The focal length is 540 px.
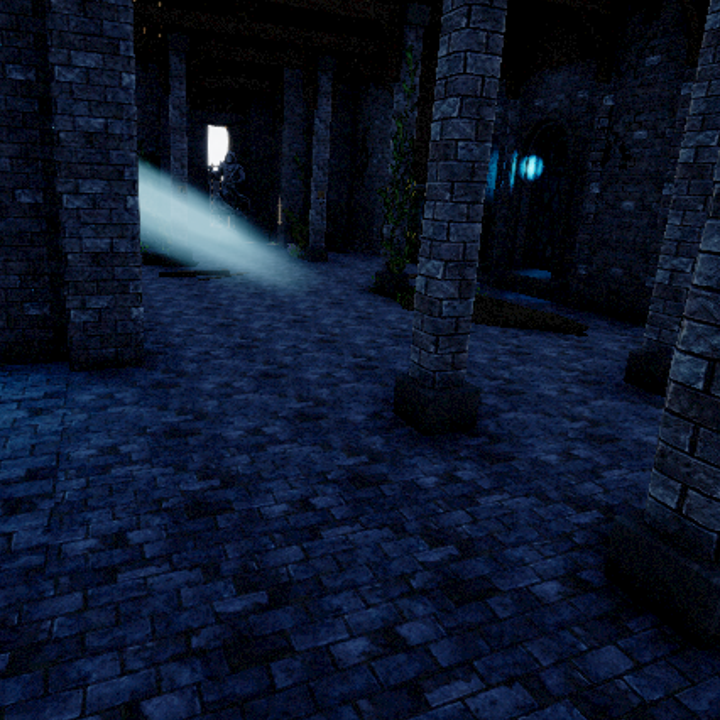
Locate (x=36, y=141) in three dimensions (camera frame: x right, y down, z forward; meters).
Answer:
(-4.31, -2.92, 6.67)

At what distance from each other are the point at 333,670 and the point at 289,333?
7.24 meters

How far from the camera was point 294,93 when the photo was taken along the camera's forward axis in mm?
21895

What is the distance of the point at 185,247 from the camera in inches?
692

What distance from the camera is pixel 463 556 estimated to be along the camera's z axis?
4.25 meters

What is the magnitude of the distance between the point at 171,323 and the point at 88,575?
7032mm

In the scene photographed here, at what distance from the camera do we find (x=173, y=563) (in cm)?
387

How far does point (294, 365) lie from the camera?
8217 mm

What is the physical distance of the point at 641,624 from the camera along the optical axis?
12.4ft

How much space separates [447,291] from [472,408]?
4.62 ft

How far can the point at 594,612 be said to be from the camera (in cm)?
383

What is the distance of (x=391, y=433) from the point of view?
244 inches

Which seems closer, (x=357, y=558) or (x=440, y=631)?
(x=440, y=631)

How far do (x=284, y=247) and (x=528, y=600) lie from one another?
70.4 ft

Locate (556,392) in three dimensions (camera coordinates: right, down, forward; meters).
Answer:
(2.72, 0.43, 7.88)

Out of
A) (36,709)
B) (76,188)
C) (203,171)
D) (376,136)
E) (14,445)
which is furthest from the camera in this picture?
(203,171)

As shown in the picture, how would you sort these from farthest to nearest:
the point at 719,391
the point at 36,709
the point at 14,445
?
the point at 14,445
the point at 719,391
the point at 36,709

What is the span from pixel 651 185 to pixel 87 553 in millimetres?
12563

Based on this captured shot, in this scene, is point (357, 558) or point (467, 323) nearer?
point (357, 558)

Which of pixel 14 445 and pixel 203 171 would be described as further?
pixel 203 171

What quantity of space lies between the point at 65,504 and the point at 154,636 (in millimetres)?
1727

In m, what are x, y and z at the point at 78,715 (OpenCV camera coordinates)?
(-1.43, 1.78, 2.76)

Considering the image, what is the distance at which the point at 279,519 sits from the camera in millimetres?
4476
